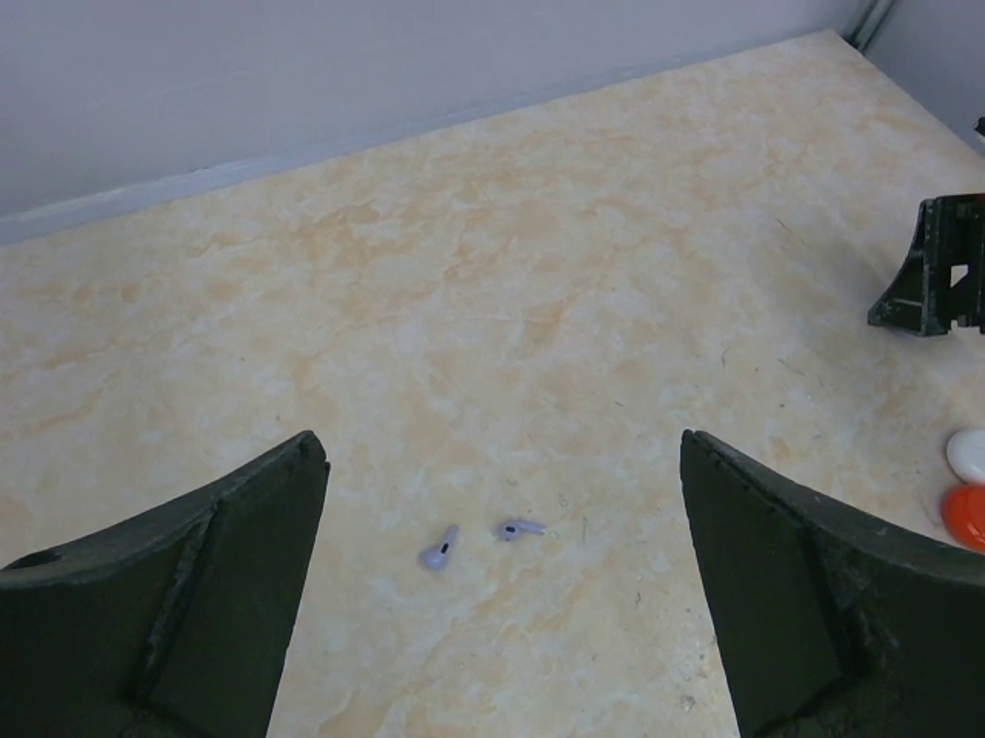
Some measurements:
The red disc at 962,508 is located 17 inches from the end effector's fingertips.
